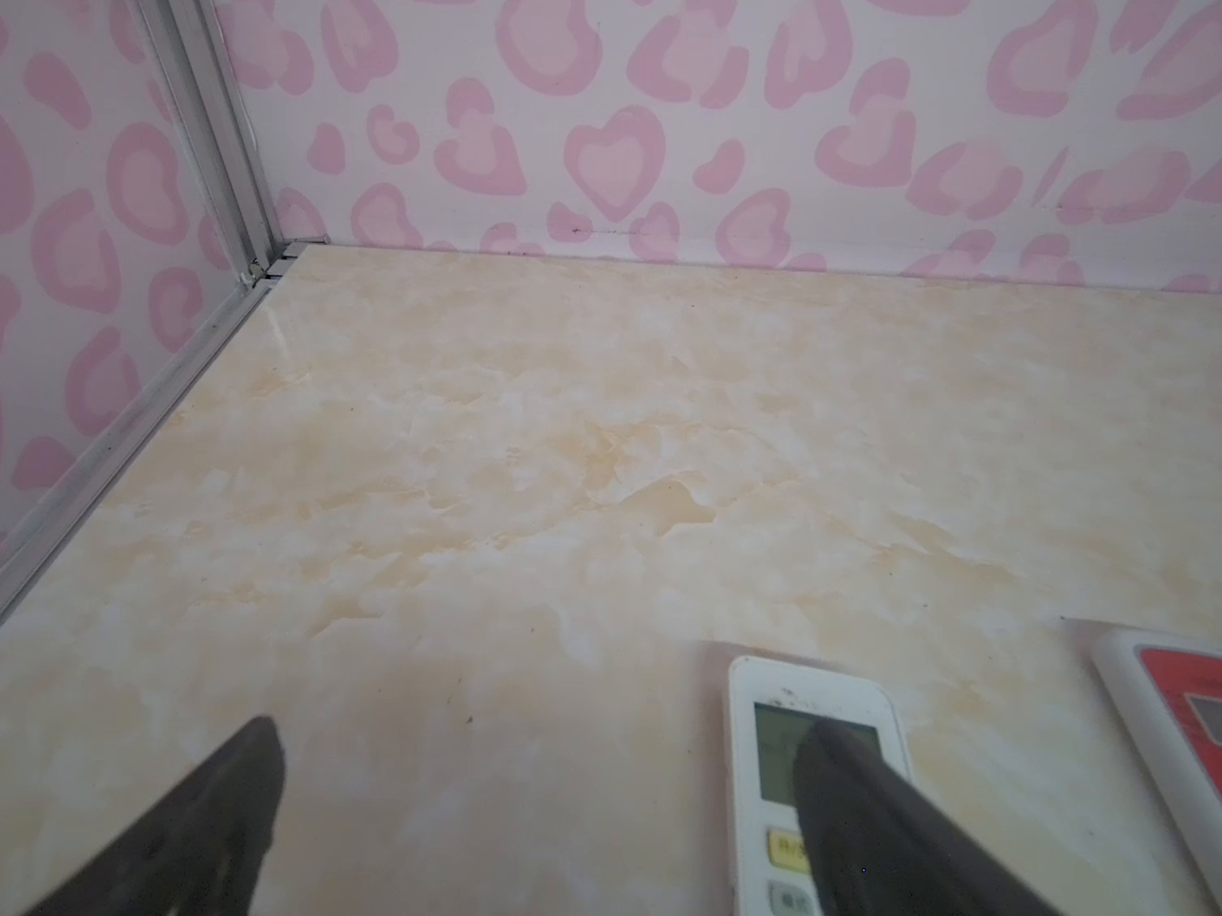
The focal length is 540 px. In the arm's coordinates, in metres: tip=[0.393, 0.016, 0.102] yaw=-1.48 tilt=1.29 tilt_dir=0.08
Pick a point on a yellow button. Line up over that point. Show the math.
Yellow button: pixel (787, 852)
Spot straight below the gripper: (526, 883)
Error right in the image ≈ 0.073 m
Error up in the image ≈ 0.002 m
Image right, in the arm's axes = (cos(yaw), sin(yaw)) = (cos(-1.48), sin(-1.48)) = (0.091, -0.996)
Image up, in the arm's axes = (-sin(yaw), cos(yaw)) = (0.996, 0.091)
Move = error right × image right + error up × image up = 0.073 × (0.091, -0.996) + 0.002 × (0.996, 0.091) = (0.009, -0.073) m
Target = tip + move = (0.393, 0.016) + (0.009, -0.073) = (0.402, -0.057) m
Distance to move = √(0.009² + (-0.073)²) = 0.074 m
Already lined up (within 0.02 m)? 0.074 ≥ 0.02, so no
